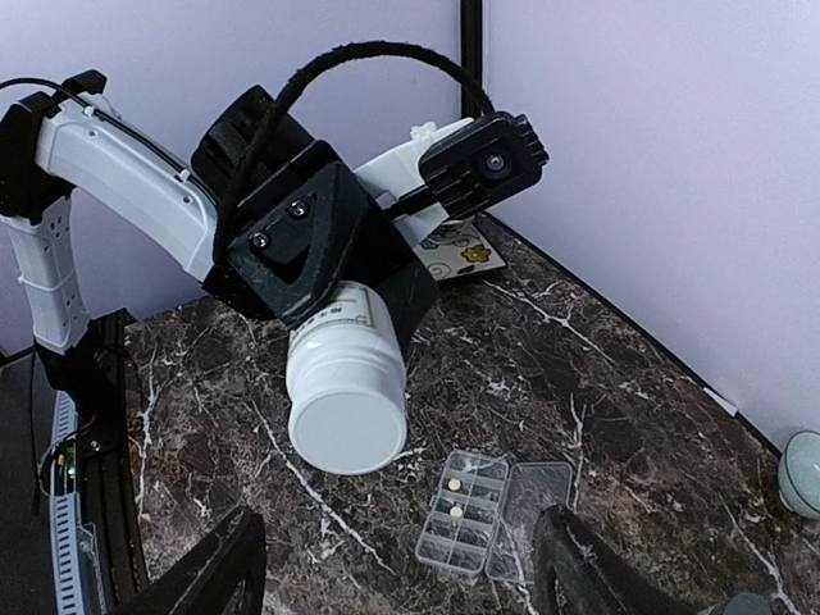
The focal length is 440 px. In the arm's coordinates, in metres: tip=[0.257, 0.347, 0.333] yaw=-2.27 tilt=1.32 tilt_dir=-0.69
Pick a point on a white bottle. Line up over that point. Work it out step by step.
White bottle: pixel (346, 378)
Spot straight below the gripper: below the image
Offset right in the image: about -0.012 m
Offset up in the image: about 0.028 m
Image right, in the arm's axes = (cos(yaw), sin(yaw)) = (cos(-2.27), sin(-2.27)) = (-0.644, -0.765)
Image up, in the arm's axes = (-sin(yaw), cos(yaw)) = (0.765, -0.644)
Move = offset right * image right + offset up * image up = -0.012 * (-0.644, -0.765) + 0.028 * (0.765, -0.644) = (0.029, -0.009) m
New position = tip + move = (0.257, 0.347) + (0.029, -0.009) = (0.286, 0.338) m
Distance to move = sqrt(0.029^2 + (-0.009)^2) = 0.030 m
Already lined up (within 0.02 m)? 0.030 >= 0.02, so no
